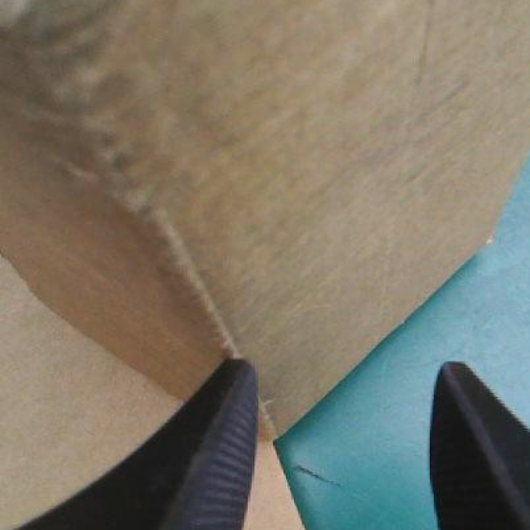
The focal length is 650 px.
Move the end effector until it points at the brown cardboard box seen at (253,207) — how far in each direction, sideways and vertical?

Left 13 mm; up 43 mm

